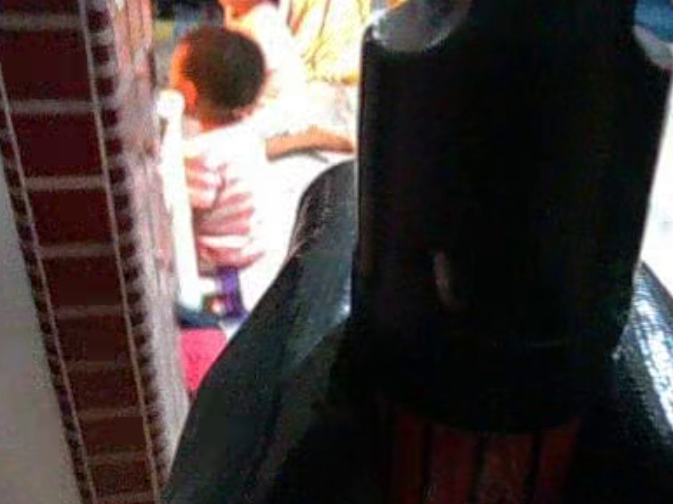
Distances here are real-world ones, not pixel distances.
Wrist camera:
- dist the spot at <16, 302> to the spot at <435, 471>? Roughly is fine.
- about 49 cm
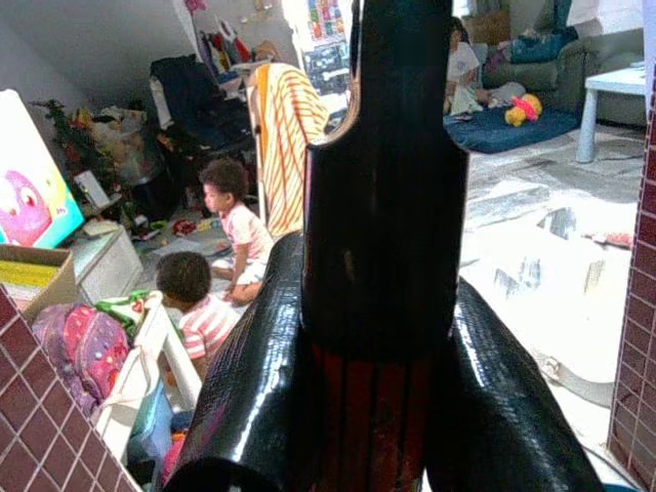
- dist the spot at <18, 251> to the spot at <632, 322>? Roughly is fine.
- about 131 cm
